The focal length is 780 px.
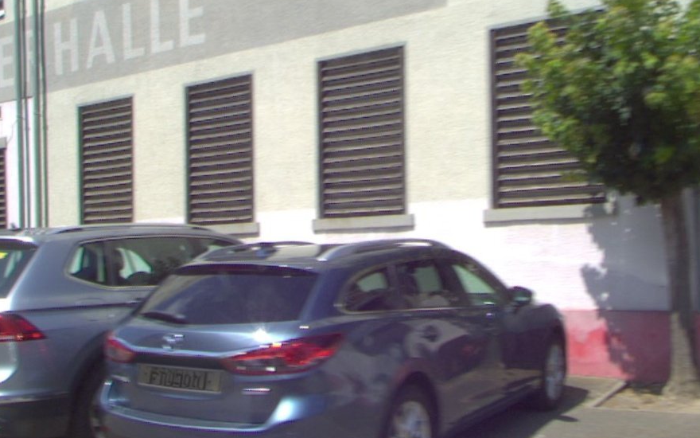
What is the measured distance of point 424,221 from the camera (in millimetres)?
9566

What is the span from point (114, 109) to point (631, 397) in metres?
9.02

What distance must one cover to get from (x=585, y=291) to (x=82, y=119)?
28.5ft

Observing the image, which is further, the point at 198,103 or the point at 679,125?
the point at 198,103

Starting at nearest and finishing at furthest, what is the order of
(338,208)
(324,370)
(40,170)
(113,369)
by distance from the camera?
(324,370) → (113,369) → (338,208) → (40,170)

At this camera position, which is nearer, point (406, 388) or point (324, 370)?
point (324, 370)

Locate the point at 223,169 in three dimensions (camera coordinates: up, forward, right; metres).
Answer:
(0.69, 11.53, -1.86)

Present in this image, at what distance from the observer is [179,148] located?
464 inches

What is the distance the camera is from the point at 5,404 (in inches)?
190

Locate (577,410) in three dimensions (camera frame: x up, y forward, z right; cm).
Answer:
(-163, 686, 202)

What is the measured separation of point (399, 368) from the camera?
14.1 ft

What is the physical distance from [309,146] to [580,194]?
365cm

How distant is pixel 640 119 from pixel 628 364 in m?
2.91

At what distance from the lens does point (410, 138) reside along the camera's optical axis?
9707 mm

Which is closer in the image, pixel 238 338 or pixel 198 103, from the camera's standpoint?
pixel 238 338

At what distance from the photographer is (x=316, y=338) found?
397cm

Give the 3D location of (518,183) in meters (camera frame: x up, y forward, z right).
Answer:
(0.38, 9.10, 1.95)

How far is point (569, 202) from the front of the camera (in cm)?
873

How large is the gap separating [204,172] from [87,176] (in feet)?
8.34

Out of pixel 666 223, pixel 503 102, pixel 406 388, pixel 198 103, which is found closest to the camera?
pixel 406 388

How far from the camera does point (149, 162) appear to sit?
12.1m

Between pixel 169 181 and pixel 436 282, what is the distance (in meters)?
5.62

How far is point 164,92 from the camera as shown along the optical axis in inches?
473
